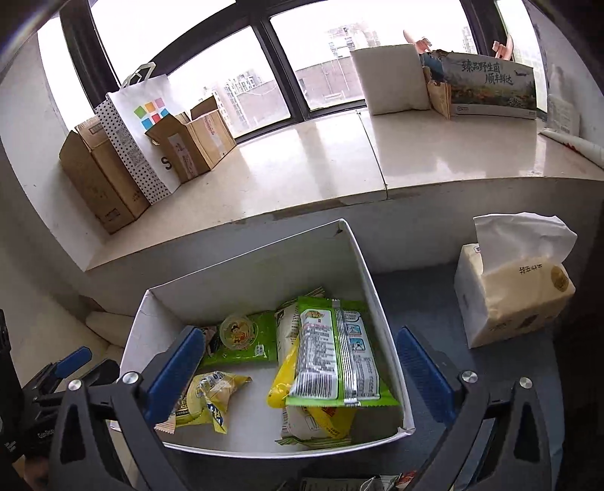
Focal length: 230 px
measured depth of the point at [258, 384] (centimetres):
25.7
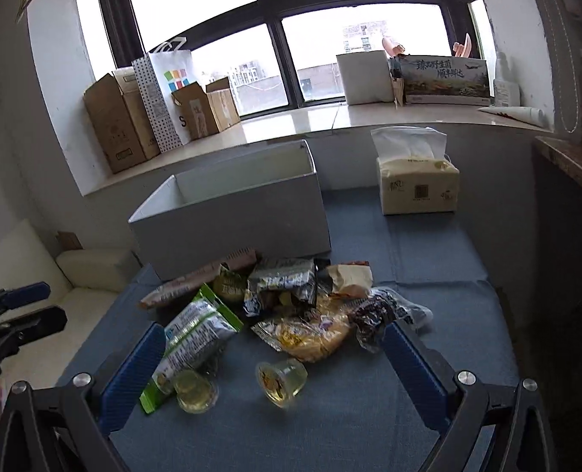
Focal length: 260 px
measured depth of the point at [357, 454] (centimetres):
14.8
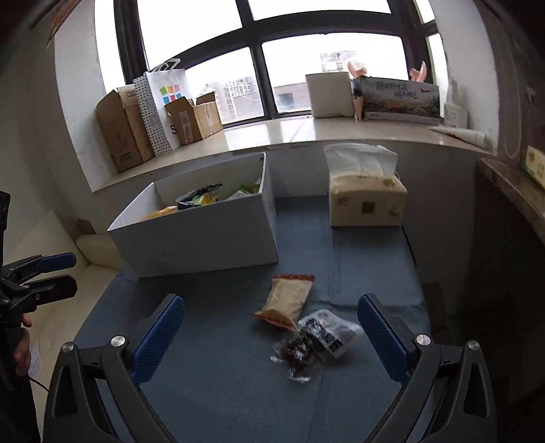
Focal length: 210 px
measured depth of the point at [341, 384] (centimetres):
16.4
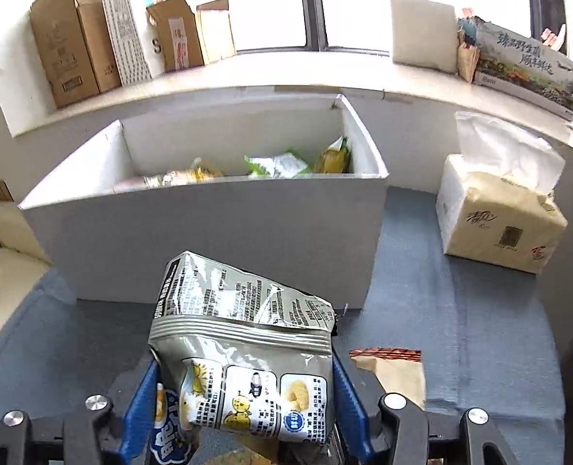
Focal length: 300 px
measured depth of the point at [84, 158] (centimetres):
27.2
